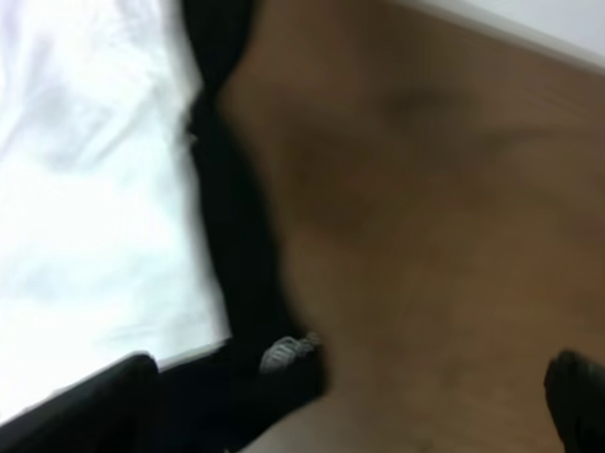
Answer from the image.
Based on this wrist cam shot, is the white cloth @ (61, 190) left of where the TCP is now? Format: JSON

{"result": true}

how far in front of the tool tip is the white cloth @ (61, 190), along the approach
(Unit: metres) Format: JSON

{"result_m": 0.160}

